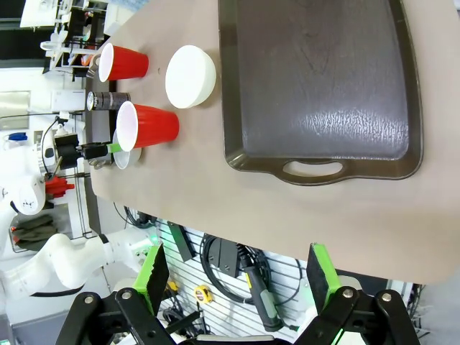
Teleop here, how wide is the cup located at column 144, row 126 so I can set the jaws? approximately 7.9cm
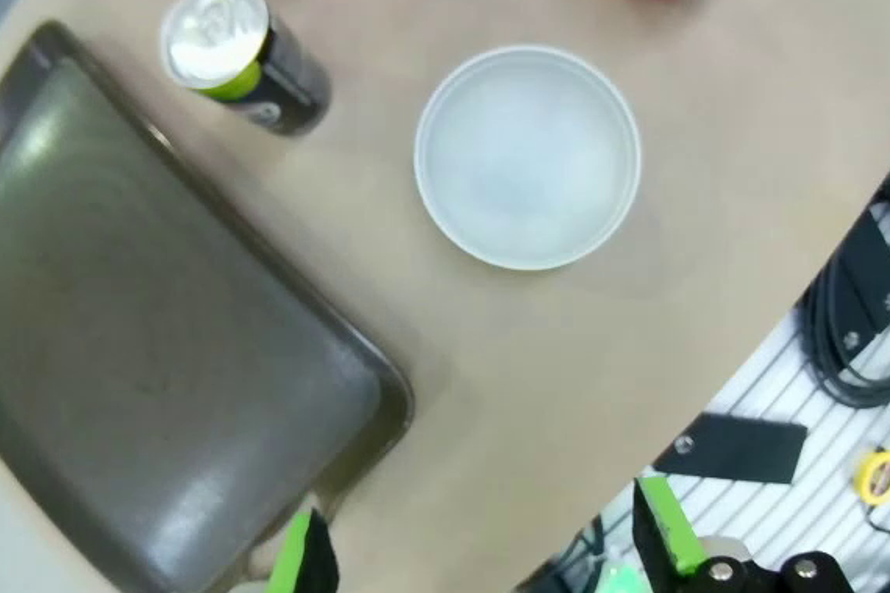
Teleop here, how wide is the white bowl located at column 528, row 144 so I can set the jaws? approximately 11.8cm
